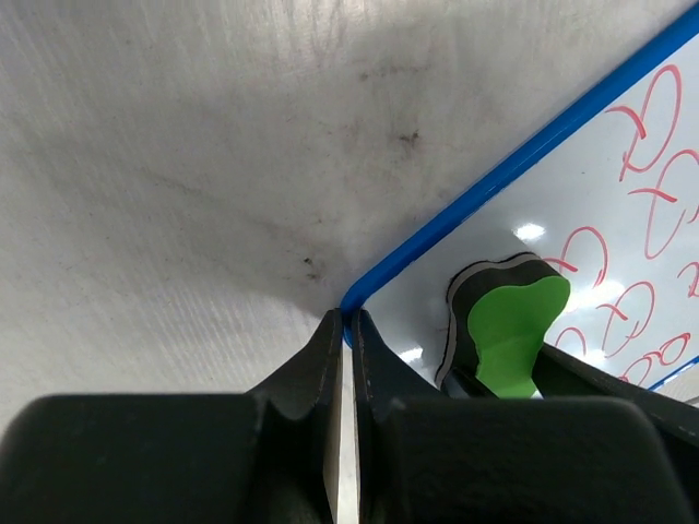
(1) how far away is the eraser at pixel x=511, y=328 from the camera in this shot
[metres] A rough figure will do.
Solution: 0.16 metres
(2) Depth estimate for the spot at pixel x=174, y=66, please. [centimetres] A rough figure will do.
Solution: 9 centimetres
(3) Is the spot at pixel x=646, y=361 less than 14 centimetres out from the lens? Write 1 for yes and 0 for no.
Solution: 0
